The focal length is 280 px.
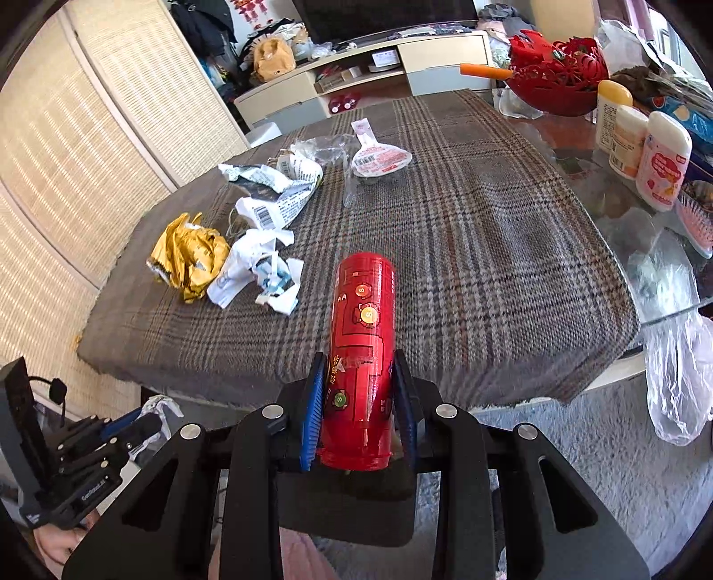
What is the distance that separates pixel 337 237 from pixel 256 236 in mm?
85

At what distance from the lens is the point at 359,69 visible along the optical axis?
47.99 inches

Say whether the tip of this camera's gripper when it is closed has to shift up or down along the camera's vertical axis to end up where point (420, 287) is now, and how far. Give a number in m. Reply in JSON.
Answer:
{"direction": "up", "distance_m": 0.041}

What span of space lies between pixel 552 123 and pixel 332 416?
481 millimetres

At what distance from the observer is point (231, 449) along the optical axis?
0.067 metres

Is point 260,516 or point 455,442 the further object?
point 455,442

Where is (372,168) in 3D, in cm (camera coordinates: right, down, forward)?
(1.9, -13.7, 27.7)

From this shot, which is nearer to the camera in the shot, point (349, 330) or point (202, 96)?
point (349, 330)

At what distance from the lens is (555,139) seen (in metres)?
0.260

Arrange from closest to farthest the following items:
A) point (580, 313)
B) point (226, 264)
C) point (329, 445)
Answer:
point (329, 445) → point (580, 313) → point (226, 264)

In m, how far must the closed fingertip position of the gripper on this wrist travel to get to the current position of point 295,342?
0.091

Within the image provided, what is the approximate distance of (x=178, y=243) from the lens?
9.44 inches

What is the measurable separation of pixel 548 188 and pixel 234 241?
368 mm

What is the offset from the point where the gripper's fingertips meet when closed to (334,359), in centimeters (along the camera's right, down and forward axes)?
(-1.0, -0.9, -1.8)

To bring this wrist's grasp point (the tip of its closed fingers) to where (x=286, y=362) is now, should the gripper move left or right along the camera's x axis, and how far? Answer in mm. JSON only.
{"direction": "left", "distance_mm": 54}

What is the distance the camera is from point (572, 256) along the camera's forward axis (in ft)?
0.534

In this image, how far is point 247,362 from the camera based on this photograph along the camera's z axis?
213 mm

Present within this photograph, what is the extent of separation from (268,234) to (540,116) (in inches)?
17.98

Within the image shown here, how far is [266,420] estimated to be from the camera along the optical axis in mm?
74

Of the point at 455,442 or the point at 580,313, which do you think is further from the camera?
the point at 580,313

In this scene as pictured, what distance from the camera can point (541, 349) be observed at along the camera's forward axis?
14.3cm

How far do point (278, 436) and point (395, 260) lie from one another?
0.172 meters

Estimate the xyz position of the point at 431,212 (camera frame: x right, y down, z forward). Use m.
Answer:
(0.070, -0.075, 0.238)

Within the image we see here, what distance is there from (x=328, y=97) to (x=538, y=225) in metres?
1.620

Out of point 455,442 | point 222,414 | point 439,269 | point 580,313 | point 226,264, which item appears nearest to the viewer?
point 455,442

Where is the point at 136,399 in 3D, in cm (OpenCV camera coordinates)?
(-73.8, 35.5, 64.9)

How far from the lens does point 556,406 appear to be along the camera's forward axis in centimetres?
39.6
